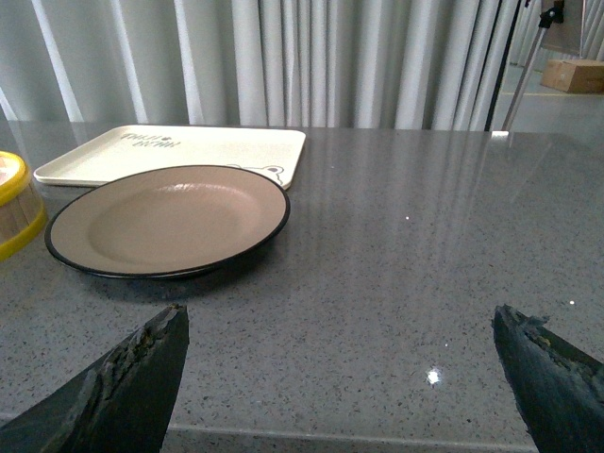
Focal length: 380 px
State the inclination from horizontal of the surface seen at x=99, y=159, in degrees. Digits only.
1
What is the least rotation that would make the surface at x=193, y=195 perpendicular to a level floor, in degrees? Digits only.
68
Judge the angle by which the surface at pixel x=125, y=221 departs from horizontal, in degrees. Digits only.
27
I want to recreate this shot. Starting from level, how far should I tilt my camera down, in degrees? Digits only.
30
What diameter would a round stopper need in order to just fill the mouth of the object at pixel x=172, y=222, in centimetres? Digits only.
20.4
